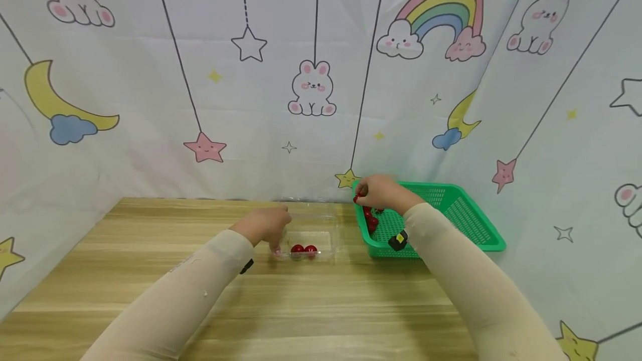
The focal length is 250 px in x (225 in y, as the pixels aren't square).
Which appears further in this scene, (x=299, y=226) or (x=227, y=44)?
(x=299, y=226)

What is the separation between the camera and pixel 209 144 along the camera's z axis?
0.637m

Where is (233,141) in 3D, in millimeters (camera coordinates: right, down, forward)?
(-240, -113, 643)

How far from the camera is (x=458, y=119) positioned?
2.112 feet

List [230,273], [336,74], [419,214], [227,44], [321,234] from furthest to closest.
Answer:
[321,234] → [336,74] → [227,44] → [419,214] → [230,273]

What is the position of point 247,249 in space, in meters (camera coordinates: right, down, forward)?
(-0.136, 0.136, 0.431)

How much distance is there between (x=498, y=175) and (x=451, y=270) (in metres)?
0.407

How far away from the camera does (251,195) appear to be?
772mm

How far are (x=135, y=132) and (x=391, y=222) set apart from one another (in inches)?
29.00

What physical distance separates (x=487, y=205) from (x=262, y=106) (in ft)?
2.122

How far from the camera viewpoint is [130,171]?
68.3 centimetres

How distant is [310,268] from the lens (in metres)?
0.594

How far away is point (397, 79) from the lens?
0.550 m

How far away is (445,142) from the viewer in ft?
2.223

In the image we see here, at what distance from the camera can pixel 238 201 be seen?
77.8cm

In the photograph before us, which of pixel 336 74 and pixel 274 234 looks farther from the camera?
pixel 336 74

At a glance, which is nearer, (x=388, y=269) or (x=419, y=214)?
(x=419, y=214)

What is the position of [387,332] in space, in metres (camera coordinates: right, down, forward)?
(0.120, 0.324, 0.470)

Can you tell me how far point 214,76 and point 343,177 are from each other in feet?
1.459

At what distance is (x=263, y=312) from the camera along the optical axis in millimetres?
497

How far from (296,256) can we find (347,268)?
0.130 metres

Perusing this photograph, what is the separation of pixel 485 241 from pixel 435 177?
0.794ft

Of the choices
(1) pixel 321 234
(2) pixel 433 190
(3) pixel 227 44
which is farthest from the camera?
(2) pixel 433 190
